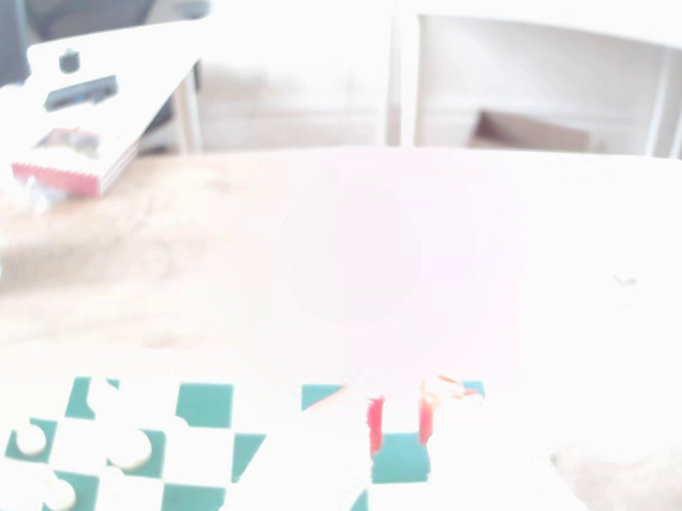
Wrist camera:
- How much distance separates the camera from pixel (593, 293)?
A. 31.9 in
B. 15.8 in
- B. 15.8 in
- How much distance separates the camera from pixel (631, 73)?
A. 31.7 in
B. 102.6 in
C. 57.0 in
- C. 57.0 in
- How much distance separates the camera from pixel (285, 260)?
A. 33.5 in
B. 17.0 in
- B. 17.0 in
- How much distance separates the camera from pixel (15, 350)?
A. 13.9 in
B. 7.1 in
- A. 13.9 in
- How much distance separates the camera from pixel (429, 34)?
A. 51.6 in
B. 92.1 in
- A. 51.6 in
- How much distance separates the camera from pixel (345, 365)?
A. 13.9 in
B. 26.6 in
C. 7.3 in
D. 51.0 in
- A. 13.9 in
